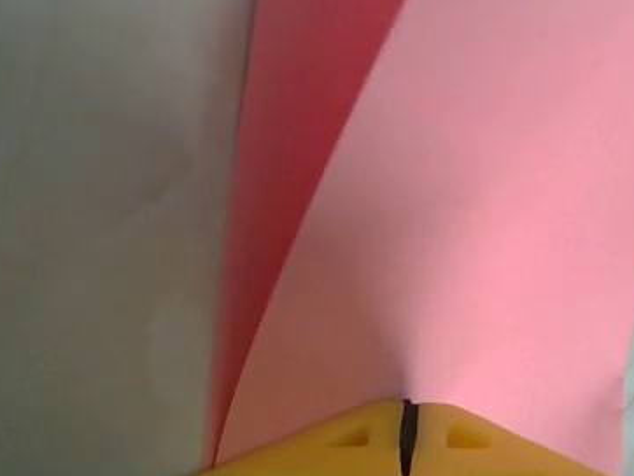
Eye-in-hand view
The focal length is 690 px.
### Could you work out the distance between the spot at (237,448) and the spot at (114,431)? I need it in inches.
0.6 inches

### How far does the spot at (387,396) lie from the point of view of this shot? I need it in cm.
9.3 centimeters

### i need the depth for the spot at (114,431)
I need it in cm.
6.7 centimeters

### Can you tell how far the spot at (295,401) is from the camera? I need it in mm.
76 millimeters

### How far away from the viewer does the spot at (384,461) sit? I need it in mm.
76 millimeters

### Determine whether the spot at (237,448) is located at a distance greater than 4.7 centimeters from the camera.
yes

